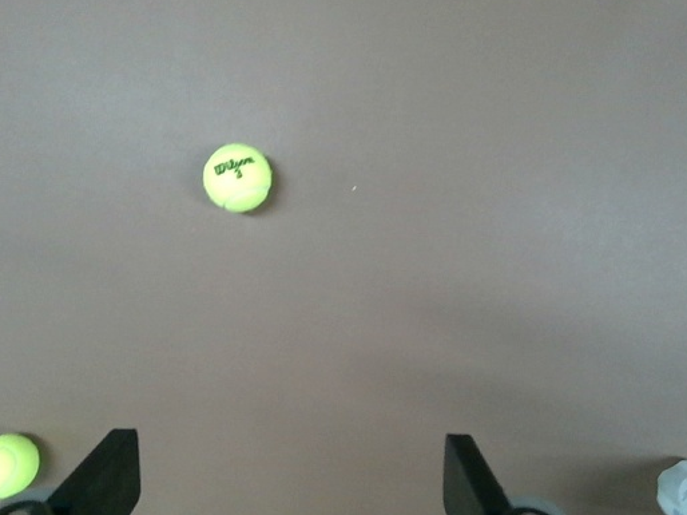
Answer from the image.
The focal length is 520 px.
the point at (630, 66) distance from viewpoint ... 56.1 centimetres
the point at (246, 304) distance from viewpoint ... 57.9 centimetres
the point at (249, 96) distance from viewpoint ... 55.9 centimetres
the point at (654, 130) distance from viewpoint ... 56.8 centimetres
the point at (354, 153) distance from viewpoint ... 56.6 centimetres
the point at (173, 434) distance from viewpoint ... 59.1 centimetres
